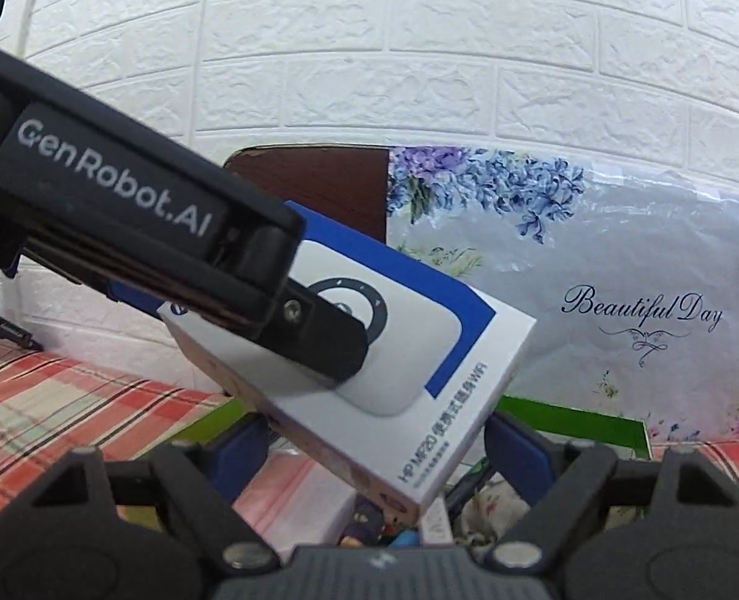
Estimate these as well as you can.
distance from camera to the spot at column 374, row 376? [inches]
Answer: It's 4.8 inches away.
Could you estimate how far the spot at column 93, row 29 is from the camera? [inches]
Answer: Approximately 15.8 inches.
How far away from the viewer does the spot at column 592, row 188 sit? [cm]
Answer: It's 33.7 centimeters away.
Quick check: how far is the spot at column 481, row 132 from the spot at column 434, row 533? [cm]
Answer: About 31.6 centimeters apart.
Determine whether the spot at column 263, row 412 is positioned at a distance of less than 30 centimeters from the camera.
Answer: Yes
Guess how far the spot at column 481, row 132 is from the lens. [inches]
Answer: Roughly 14.5 inches.
